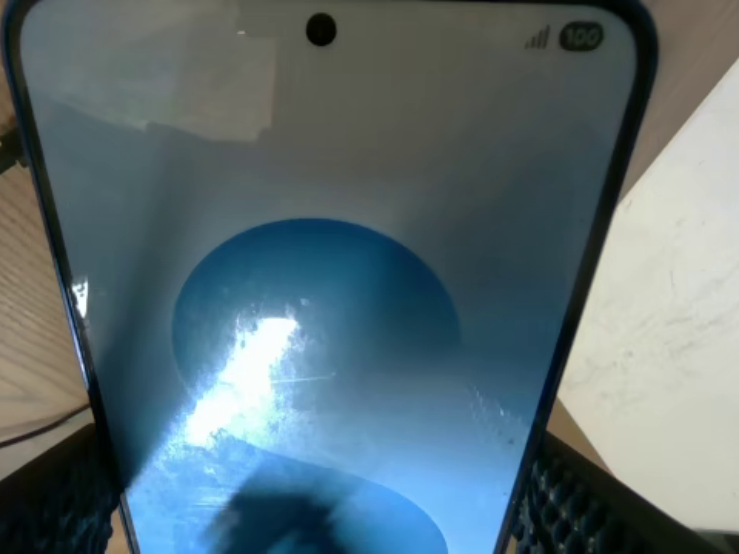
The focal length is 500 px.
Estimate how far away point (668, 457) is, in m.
0.65
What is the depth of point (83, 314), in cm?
7.5
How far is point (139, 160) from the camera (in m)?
0.07
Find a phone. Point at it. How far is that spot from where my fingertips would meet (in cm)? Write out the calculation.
Where the fingertips would meet: pixel (315, 454), depth ≈ 9.5 cm
Phone: pixel (328, 166), depth ≈ 6.4 cm
Ahead = object depth - fingertip depth = 6.4 - 9.5 = -3.1 cm
Right of the fingertips ≈ 0.2 cm
Down from the fingertips ≈ -4.8 cm
Distance = sqrt(ahead^2 + right^2 + down^2) = sqrt((-3.1)^2 + 0.2^2 + (-4.8)^2) = 5.7 cm
